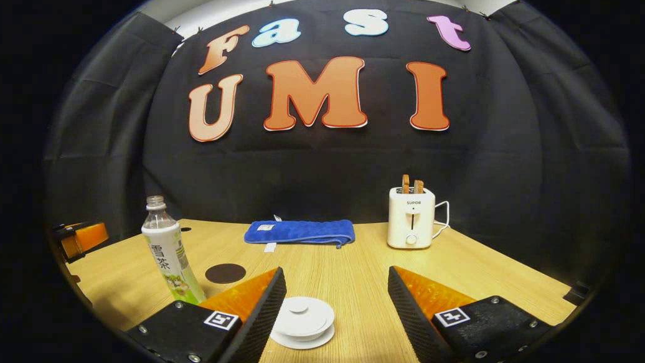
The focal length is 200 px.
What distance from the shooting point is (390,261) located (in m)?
0.433

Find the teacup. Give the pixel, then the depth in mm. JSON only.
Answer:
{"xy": [304, 322], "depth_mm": 169}

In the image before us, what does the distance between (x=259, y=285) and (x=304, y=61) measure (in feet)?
2.839

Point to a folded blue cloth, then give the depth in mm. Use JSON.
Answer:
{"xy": [300, 231], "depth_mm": 607}

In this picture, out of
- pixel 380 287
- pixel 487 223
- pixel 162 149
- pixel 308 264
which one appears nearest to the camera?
pixel 380 287

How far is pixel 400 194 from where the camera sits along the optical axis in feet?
1.665

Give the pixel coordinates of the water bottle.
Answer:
(169,254)

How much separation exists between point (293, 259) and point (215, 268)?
8.07 inches

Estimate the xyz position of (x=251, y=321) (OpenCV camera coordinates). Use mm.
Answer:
(-35, 76, 69)

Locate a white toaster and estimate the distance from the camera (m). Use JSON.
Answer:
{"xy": [410, 219], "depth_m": 0.482}

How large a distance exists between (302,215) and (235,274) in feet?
1.420

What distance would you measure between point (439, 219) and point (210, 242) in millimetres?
912

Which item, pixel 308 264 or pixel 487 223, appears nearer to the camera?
pixel 308 264

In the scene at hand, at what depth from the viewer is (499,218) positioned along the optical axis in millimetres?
602

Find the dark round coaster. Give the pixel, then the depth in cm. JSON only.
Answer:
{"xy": [225, 273], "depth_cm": 36.8}

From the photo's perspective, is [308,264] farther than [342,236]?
No

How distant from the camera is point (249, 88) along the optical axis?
28.50 inches

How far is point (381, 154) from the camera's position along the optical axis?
724 millimetres

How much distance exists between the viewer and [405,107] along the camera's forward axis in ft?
2.262

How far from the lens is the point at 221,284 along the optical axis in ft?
1.053

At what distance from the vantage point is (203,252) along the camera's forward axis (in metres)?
0.476

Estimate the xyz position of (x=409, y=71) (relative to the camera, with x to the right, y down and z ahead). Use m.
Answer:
(0.359, -0.529, 0.665)
